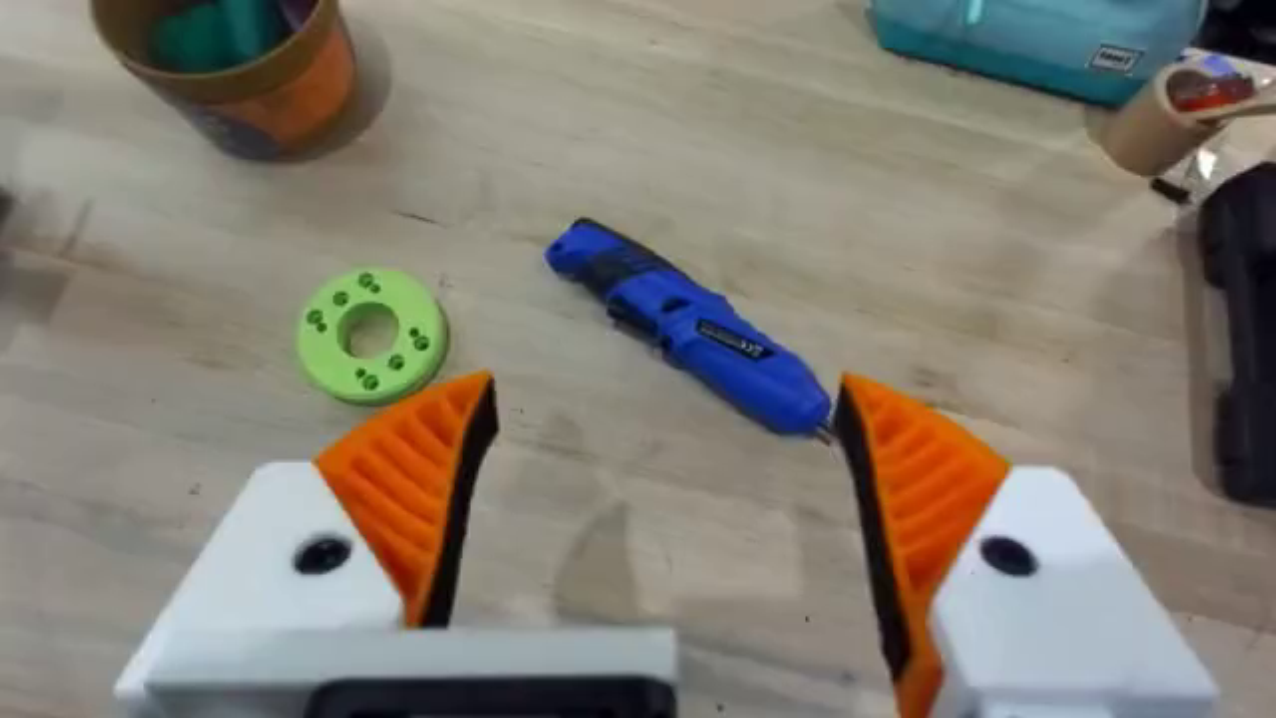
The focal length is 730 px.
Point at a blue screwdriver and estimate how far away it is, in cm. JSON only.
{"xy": [686, 328], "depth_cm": 45.5}
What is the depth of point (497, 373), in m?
0.482
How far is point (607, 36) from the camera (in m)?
0.572
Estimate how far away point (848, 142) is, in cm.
55.6
